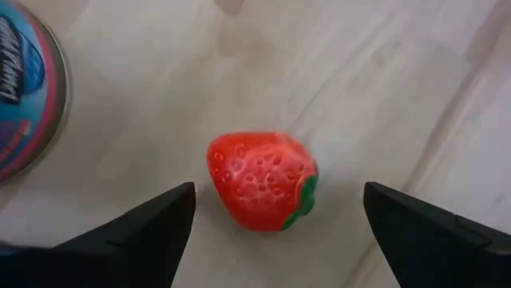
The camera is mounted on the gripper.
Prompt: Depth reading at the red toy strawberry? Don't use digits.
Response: Ninety-three millimetres.

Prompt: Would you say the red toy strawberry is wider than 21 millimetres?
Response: Yes.

